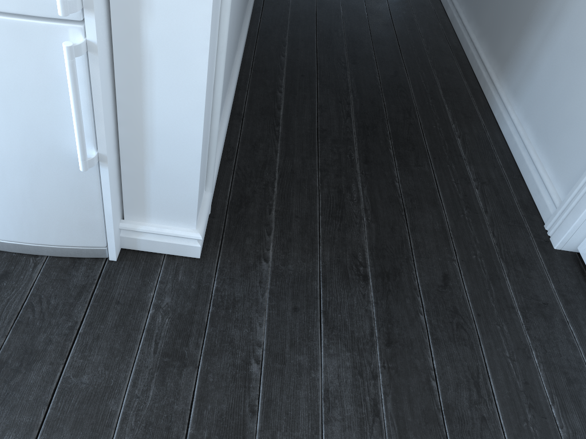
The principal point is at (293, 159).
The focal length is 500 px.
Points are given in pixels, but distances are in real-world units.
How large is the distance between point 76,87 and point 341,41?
6.88ft

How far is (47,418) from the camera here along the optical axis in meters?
1.23

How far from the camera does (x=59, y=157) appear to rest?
4.25ft

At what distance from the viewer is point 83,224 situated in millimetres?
1472

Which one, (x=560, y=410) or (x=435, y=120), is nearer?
(x=560, y=410)

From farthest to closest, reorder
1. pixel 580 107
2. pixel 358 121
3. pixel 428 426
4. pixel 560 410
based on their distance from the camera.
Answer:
1. pixel 358 121
2. pixel 580 107
3. pixel 560 410
4. pixel 428 426

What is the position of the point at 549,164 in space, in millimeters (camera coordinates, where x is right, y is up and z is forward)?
(1092, -21, 2144)

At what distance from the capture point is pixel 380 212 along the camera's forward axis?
196 centimetres

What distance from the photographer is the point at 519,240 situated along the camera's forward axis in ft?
6.51

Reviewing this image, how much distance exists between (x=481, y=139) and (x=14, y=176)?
2.02 meters

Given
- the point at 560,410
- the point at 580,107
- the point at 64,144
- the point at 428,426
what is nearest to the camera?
the point at 64,144

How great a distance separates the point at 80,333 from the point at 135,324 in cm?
15

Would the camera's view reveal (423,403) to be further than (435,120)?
No

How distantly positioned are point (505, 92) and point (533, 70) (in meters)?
0.24

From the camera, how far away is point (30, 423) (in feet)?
3.98

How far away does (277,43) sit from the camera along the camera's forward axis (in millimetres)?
2842

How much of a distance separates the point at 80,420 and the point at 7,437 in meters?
0.16

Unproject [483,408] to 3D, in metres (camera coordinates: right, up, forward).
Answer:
(0.54, -0.71, 1.44)

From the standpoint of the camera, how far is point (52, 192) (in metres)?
1.38

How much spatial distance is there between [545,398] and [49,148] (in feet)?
5.15

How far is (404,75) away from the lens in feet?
9.24

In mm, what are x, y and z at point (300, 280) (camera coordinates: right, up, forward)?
(26, -400, 1664)

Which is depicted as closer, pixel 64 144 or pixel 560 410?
pixel 64 144
